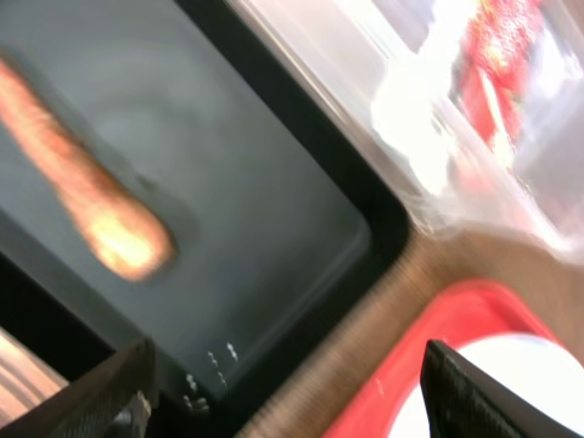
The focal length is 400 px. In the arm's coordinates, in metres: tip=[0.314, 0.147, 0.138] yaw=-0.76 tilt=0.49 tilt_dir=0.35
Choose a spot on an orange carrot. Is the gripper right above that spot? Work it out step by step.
Orange carrot: pixel (122, 230)
Spot straight below the gripper: (232, 269)
Offset right in the picture ≈ -0.058 m
Offset up in the picture ≈ 0.026 m
Picture right, in the arm's axes = (cos(yaw), sin(yaw)) = (cos(-0.76), sin(-0.76)) = (0.725, -0.689)
Picture up, in the arm's axes = (-sin(yaw), cos(yaw)) = (0.689, 0.725)
Move = offset right * picture right + offset up * picture up = -0.058 * (0.725, -0.689) + 0.026 * (0.689, 0.725) = (-0.024, 0.059) m
Goal = tip + move = (0.314, 0.147) + (-0.024, 0.059) = (0.290, 0.206) m
Distance to move = sqrt((-0.024)^2 + 0.059^2) = 0.064 m
Lined up (within 0.02 m)? 0.064 >= 0.02, so no
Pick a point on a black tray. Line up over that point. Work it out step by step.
Black tray: pixel (288, 231)
Spot straight below the gripper: (232, 269)
Offset right in the picture ≈ 0.035 m
Offset up in the picture ≈ 0.024 m
Picture right, in the arm's axes = (cos(yaw), sin(yaw)) = (cos(-0.76), sin(-0.76)) = (0.725, -0.689)
Picture up, in the arm's axes = (-sin(yaw), cos(yaw)) = (0.689, 0.725)
Move = offset right * picture right + offset up * picture up = 0.035 * (0.725, -0.689) + 0.024 * (0.689, 0.725) = (0.042, -0.007) m
Goal = tip + move = (0.314, 0.147) + (0.042, -0.007) = (0.356, 0.140) m
Distance to move = sqrt(0.042^2 + (-0.007)^2) = 0.043 m
Lined up before moving (within 0.02 m)? 0.043 >= 0.02, so no
